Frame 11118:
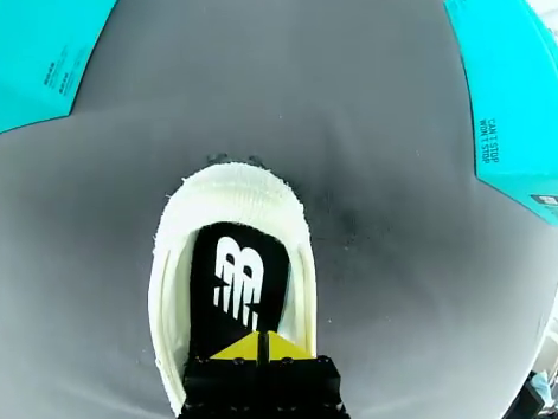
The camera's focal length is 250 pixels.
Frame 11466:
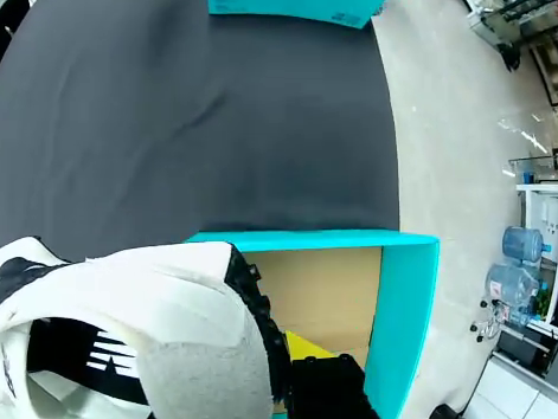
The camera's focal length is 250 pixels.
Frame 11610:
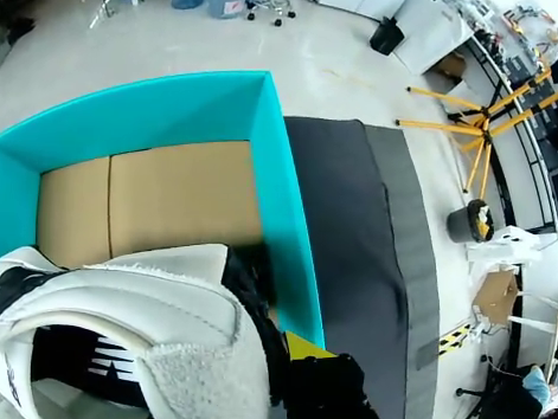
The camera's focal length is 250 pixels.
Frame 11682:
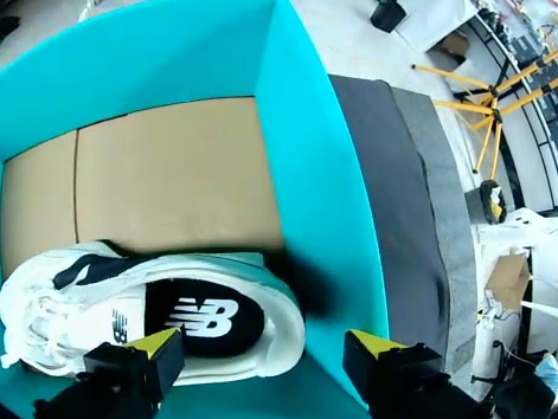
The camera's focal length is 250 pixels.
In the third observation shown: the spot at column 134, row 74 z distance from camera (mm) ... 1147
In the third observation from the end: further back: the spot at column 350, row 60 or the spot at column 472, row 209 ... spot at column 472, row 209
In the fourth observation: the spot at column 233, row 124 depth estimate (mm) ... 247
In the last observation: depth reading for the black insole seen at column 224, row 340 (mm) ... 161
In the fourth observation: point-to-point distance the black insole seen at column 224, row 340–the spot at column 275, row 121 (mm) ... 184
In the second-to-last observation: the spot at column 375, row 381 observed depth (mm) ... 311
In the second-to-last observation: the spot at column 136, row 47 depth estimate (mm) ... 1218
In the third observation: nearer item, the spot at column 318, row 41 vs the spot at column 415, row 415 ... spot at column 415, row 415
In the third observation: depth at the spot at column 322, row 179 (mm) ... 374
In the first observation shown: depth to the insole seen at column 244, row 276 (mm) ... 126
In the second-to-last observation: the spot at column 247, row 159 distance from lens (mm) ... 347
